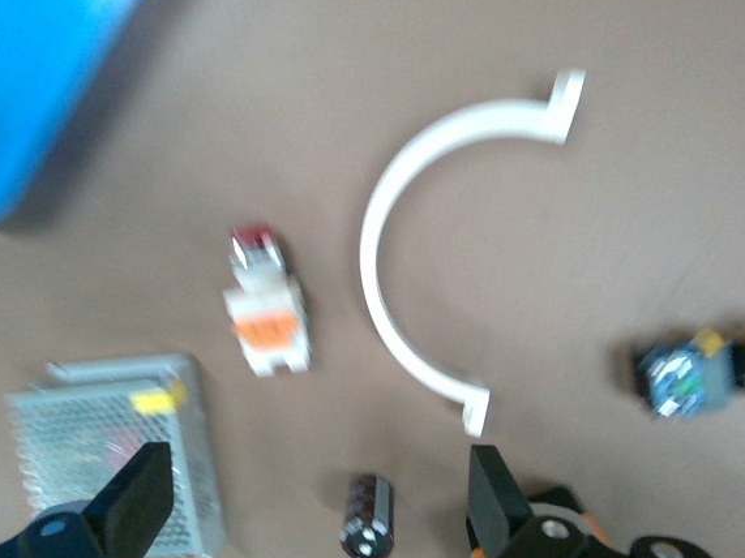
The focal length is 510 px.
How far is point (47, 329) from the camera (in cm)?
32.3
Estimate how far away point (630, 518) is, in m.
0.308
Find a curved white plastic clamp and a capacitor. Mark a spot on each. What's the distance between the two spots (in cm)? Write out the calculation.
Curved white plastic clamp: at (538, 120), depth ≈ 25.5 cm
Capacitor: at (367, 537), depth ≈ 27.3 cm
Offset in the image plane ≈ 23.7 cm
Depth offset = 27.3 − 25.5 = 1.8 cm
Distance = √(offset in the image plane² + depth offset²) = √(23.7² + 1.8²) = 23.8 cm
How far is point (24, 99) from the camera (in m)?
0.297
